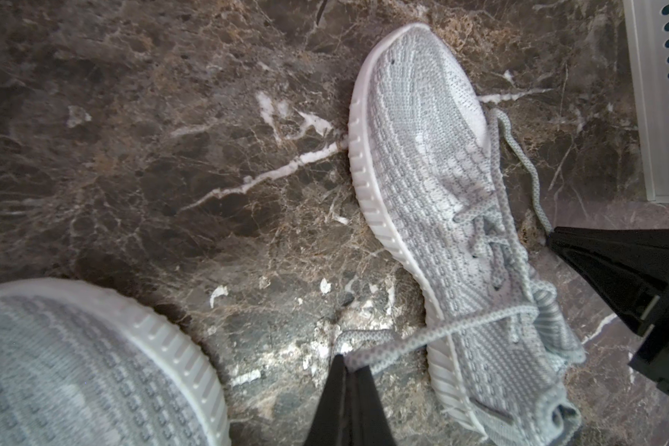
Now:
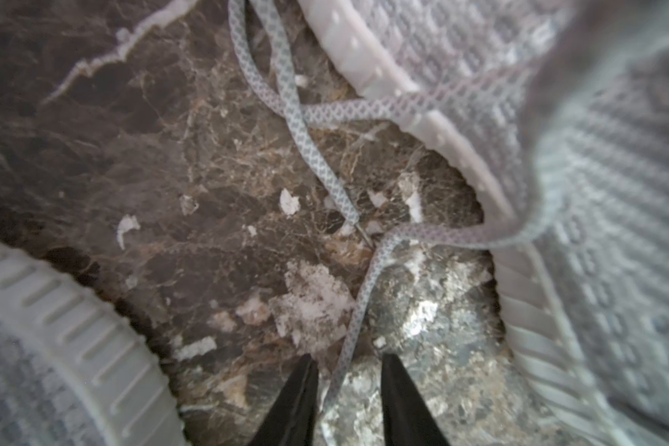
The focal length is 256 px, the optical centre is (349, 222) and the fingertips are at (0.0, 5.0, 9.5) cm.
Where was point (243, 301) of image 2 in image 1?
[285, 345]
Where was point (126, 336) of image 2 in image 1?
[209, 369]
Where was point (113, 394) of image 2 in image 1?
[210, 408]
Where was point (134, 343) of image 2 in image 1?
[212, 374]
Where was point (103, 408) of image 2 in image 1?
[207, 417]
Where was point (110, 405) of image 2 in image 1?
[209, 416]
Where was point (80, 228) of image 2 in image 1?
[184, 292]
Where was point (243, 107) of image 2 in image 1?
[310, 230]
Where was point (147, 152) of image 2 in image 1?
[245, 248]
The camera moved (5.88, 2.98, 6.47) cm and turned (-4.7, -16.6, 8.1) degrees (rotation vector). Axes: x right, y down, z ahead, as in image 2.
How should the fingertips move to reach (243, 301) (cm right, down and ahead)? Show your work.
In image 1: (285, 345)
Lens distortion: small
Without the rotation = (285, 345) rotated by (4.7, 16.6, -8.1) degrees = (377, 320)
Parallax in x = 377 - 243 = 134 px
Pixels from centre = 377 - 349 = 28 px
Depth = (focal length × move right - pixels from centre × move ahead) / parallax = (256 × 5.88 - 28 × 6.47) / 134 = (1505.28 - 181.16) / 134 = 1324.12 / 134 = 9.9 cm
Right of the camera ≈ -4.1 cm
Down from the camera ≈ 2.9 cm
From the fingertips = (right, down, depth) - fingertips = (-4.1, 2.9, 9.9) - (0.0, 5.0, 9.5) = (-4.1, -2.1, 0.4) cm
Would closing now pinch that exact spot? maybe
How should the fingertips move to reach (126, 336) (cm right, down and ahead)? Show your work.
In image 1: (209, 369)
Lens distortion: small
Without the rotation = (209, 369) rotated by (4.7, 16.6, -8.1) degrees = (315, 341)
Parallax in x = 315 - 126 = 189 px
Pixels from centre = 315 - 349 = -34 px
Depth = (focal length × move right - pixels from centre × move ahead) / parallax = (256 × 5.88 - (-34) × 6.47) / 189 = (1505.28 - (-219.98)) / 189 = 1725.26 / 189 = 9.1 cm
Right of the camera ≈ -8.0 cm
Down from the camera ≈ 3.8 cm
From the fingertips = (right, down, depth) - fingertips = (-8.0, 3.8, 9.1) - (0.0, 5.0, 9.5) = (-8.0, -1.2, -0.4) cm
Would closing now pinch that exact spot? no
